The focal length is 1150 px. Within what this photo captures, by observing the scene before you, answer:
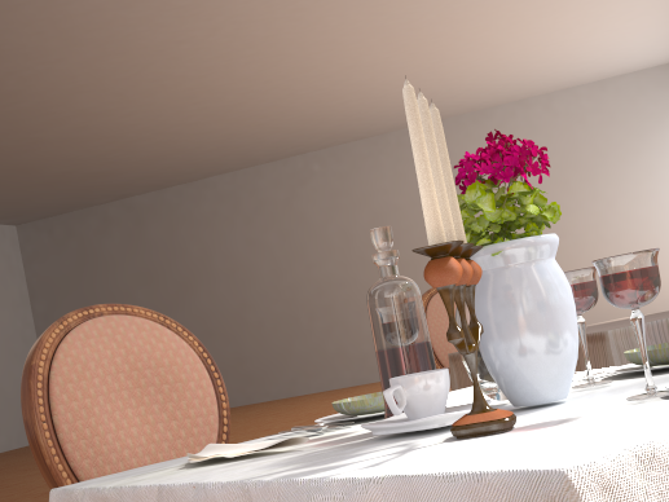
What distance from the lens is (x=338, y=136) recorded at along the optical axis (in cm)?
1854

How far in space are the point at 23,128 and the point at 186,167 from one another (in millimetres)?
5018

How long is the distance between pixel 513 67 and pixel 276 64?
166 inches

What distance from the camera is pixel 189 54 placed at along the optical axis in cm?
1205

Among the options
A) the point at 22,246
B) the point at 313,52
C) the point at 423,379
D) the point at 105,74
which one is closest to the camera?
the point at 423,379

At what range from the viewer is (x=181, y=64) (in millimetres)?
12337

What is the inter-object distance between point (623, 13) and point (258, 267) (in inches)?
311

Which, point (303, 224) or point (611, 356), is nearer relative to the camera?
point (611, 356)

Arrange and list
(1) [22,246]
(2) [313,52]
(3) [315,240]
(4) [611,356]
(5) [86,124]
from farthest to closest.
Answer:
(1) [22,246] > (3) [315,240] > (5) [86,124] > (2) [313,52] > (4) [611,356]

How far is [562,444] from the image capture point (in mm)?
875

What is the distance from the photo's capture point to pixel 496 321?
3.95 feet

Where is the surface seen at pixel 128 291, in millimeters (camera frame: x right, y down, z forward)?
(-3678, 725, 20345)

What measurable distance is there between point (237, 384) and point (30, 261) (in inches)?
181

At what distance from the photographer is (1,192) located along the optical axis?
57.3 ft

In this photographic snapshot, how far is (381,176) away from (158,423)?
56.7 feet

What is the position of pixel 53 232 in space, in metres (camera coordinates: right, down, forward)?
(-5.13, -0.35, 20.78)

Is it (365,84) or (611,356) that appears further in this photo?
(365,84)

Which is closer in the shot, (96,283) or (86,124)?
(86,124)

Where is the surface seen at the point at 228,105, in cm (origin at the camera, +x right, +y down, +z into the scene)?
(-136, -185, 1475)

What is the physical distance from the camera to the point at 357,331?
63.0 ft

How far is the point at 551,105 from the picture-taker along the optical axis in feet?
60.5

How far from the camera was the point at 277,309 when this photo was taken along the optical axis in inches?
771

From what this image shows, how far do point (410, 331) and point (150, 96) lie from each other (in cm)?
1252
